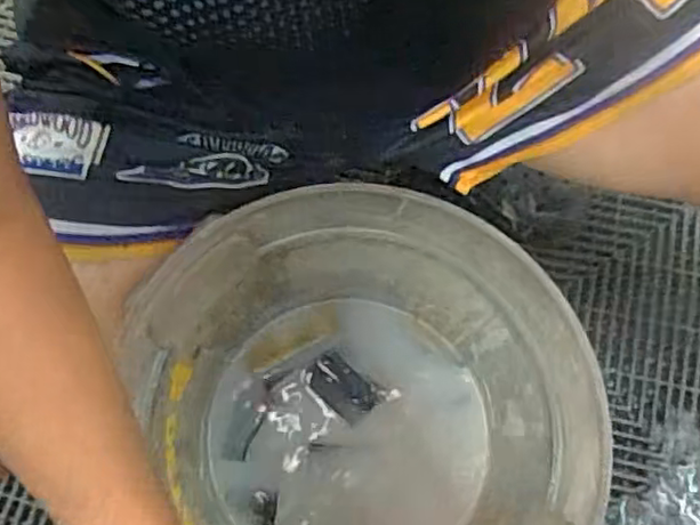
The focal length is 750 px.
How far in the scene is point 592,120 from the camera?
52.9 centimetres

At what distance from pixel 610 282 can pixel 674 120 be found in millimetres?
305

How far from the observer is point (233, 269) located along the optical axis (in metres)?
0.549

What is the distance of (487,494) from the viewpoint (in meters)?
0.647

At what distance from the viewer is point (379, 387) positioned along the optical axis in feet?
2.329

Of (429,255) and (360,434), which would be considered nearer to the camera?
(429,255)

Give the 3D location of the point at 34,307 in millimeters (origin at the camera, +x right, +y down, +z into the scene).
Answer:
(-142, 20, 334)

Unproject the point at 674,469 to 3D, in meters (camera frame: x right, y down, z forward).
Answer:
(0.315, 0.201, 0.732)

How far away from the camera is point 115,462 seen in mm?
358

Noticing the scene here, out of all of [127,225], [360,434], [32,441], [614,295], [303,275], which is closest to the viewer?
[32,441]

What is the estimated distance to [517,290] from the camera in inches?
20.59

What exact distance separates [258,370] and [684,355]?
1.412 feet

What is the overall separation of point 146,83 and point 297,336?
1.016 feet

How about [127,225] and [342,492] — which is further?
[342,492]

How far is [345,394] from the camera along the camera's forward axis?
0.709m

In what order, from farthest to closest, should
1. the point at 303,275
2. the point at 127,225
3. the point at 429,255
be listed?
the point at 303,275
the point at 429,255
the point at 127,225

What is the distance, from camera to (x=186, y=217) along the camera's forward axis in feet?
1.672

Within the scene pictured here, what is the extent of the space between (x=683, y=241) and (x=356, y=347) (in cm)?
36.5

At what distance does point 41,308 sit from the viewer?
0.336m

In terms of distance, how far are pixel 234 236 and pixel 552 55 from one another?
248mm

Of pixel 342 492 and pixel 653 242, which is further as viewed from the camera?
pixel 653 242

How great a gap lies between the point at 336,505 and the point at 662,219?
45.0 cm

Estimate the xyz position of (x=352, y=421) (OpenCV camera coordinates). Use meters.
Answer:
(0.002, 0.150, 0.702)
